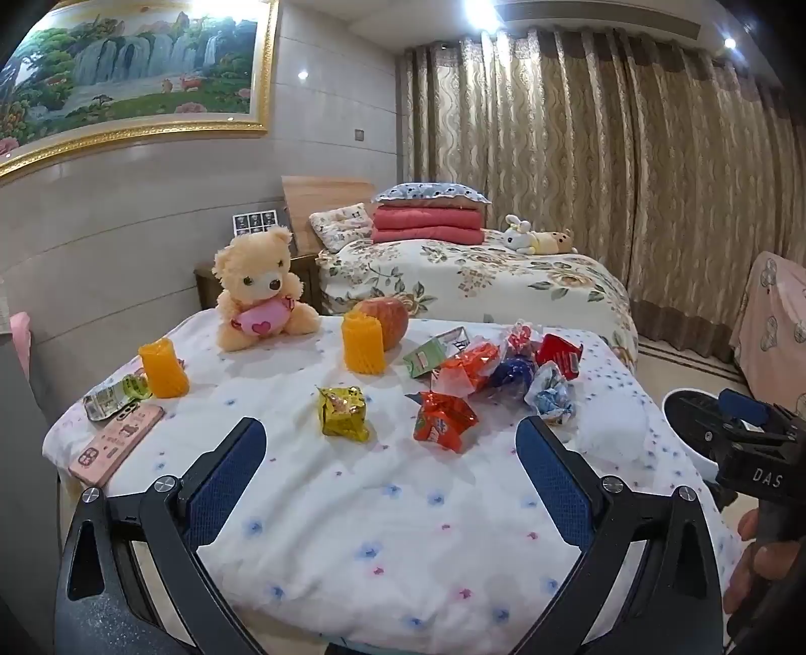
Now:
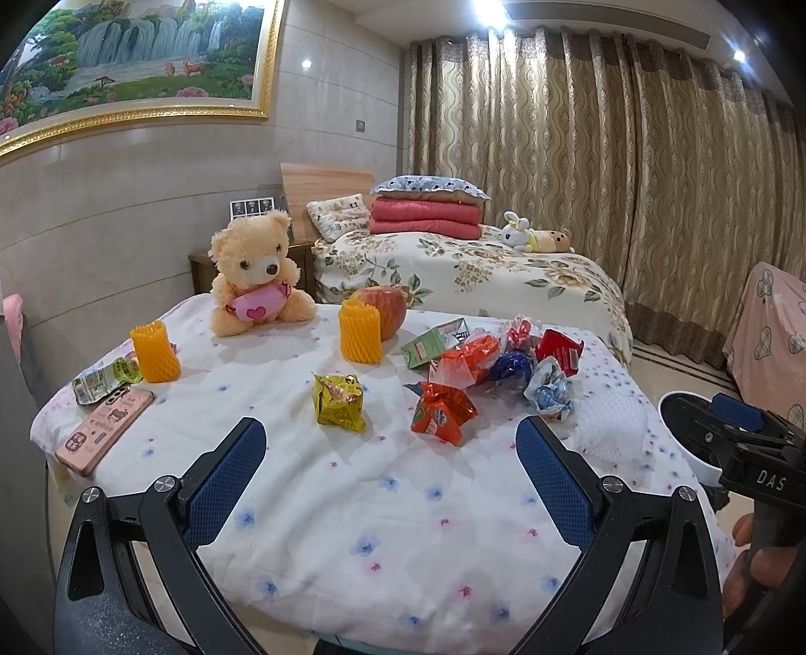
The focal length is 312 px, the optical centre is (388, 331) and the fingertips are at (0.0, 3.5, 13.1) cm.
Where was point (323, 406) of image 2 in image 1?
[327, 418]
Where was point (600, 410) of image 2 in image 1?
[602, 412]
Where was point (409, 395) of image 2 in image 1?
[411, 404]
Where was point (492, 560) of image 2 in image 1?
[493, 562]
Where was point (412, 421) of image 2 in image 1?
[414, 430]
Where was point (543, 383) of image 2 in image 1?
[544, 388]
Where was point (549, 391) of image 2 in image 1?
[550, 396]
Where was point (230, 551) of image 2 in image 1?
[239, 558]
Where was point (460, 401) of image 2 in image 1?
[461, 409]
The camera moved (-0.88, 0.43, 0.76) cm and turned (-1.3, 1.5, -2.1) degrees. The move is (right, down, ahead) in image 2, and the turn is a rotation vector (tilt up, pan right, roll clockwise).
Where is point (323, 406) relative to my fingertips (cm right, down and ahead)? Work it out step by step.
Same point in image 1: (327, 418)
Lens distortion: small
Without the rotation = (327, 418) rotated by (1.3, -1.5, 2.1) degrees = (316, 408)
Parallax in x = 316 - 323 = -7 px, too small to triangulate
Depth ≈ 27.6 cm
Right of the camera ≈ -6.0 cm
Down from the camera ≈ 6.9 cm
From the fingertips = (right, down, depth) - fingertips = (-6.0, 6.9, 27.6) - (0.0, 3.5, 13.1) = (-6.0, 3.4, 14.5) cm
Would closing now pinch that exact spot? no
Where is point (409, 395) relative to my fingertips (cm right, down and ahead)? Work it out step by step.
Same point in image 1: (411, 404)
Lens distortion: small
Without the rotation = (411, 404) rotated by (1.3, -1.5, 2.1) degrees = (400, 397)
Parallax in x = 400 - 409 = -9 px, too small to triangulate
Depth ≈ 34.8 cm
Right of the camera ≈ 2.4 cm
Down from the camera ≈ 7.3 cm
From the fingertips = (right, down, depth) - fingertips = (2.4, 7.3, 34.8) - (0.0, 3.5, 13.1) = (2.4, 3.8, 21.7) cm
Would closing now pinch that exact spot? no
